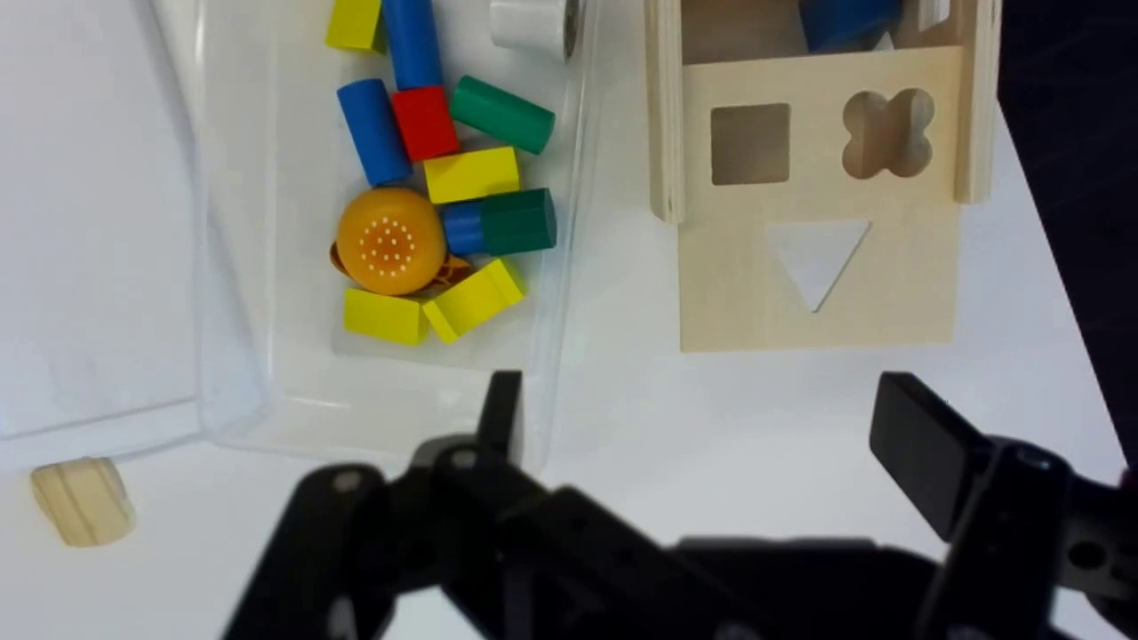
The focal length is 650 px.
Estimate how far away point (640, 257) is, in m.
0.423
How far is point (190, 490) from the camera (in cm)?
48.3
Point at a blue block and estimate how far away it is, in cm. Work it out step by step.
Position in the image: (365, 103)
Endpoints: (358, 82), (391, 181)
Size in the image = √((391 - 358)² + (181 - 82)²) = 104 px
Real size ≈ 6.0 cm
Distance from the camera = focal length × real size / size in the image = 650 × 6.0 / 104 = 37.5 cm
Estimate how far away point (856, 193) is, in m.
0.294
